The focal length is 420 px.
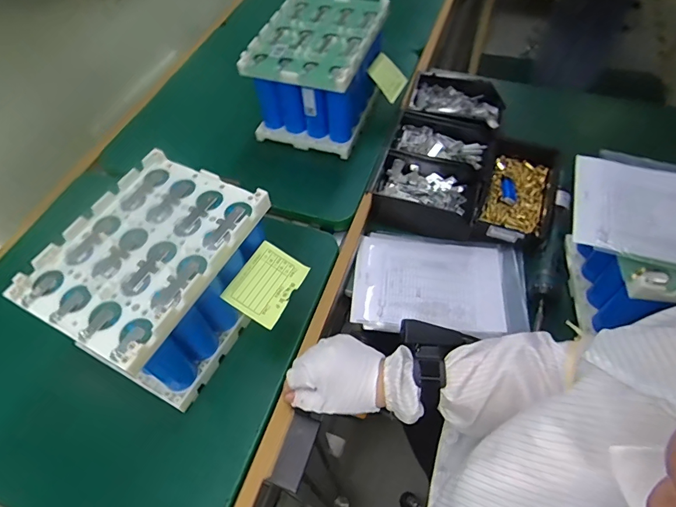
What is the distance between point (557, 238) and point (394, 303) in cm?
26.4

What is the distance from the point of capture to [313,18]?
724mm

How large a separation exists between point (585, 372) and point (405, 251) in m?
0.391

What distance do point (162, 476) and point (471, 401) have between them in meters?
0.354

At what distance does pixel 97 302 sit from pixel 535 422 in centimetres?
41.8

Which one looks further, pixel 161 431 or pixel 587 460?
pixel 161 431

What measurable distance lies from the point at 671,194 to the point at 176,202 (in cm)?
60.1

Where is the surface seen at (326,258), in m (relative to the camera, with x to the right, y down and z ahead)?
(-0.018, 0.007, 0.635)

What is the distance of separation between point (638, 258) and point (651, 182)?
12.7cm

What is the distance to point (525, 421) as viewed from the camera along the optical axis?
1.052 ft

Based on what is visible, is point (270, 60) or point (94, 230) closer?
point (94, 230)

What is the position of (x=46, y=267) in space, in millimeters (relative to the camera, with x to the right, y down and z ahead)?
(-317, 15, 460)

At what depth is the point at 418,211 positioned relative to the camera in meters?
0.653

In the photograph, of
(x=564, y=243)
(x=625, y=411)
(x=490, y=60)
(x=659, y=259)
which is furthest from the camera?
(x=490, y=60)

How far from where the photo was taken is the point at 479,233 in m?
0.657

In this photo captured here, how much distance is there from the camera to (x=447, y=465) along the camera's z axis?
0.512 m

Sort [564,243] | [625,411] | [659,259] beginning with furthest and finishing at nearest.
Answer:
[564,243] → [659,259] → [625,411]

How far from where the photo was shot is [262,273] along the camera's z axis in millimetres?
515

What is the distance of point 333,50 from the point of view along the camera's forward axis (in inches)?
26.21

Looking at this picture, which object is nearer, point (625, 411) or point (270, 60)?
point (625, 411)

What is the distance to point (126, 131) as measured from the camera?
3.543ft

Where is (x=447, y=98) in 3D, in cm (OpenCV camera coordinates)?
(20.8, -29.3, 80.2)

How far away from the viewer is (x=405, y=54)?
0.888 m
